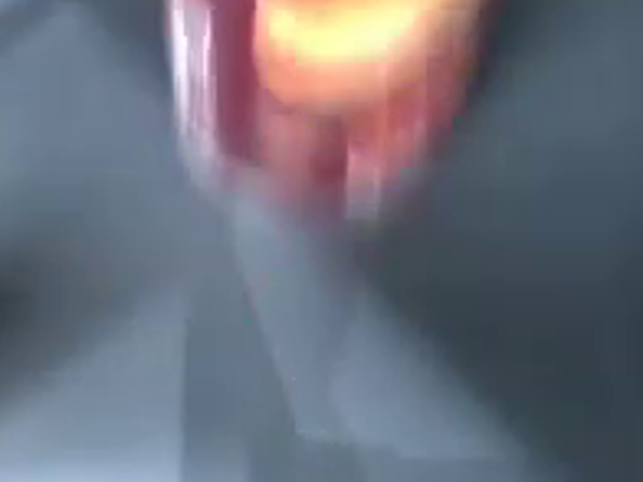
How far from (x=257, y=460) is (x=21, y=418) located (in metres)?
0.049

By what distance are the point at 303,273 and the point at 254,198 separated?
0.067 ft

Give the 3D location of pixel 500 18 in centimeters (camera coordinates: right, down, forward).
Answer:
(4.1, -5.2, 25.7)

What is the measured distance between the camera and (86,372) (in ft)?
0.737

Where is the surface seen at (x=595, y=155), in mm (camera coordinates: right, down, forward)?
(59, -19, 247)

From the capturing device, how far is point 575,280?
9.33 inches

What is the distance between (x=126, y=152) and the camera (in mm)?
243

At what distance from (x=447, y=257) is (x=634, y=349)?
4.1 cm

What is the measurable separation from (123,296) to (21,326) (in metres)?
0.023

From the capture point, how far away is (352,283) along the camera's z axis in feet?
0.768

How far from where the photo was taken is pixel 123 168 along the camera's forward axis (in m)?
0.241

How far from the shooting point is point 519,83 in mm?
252

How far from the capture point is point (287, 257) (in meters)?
0.235

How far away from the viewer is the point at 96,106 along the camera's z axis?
0.811 feet

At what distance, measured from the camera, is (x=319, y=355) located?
22.9cm

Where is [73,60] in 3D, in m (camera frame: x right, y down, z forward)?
(-0.059, -0.043, 0.251)

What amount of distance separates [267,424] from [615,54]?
0.381ft

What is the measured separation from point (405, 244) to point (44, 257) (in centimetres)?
7.8
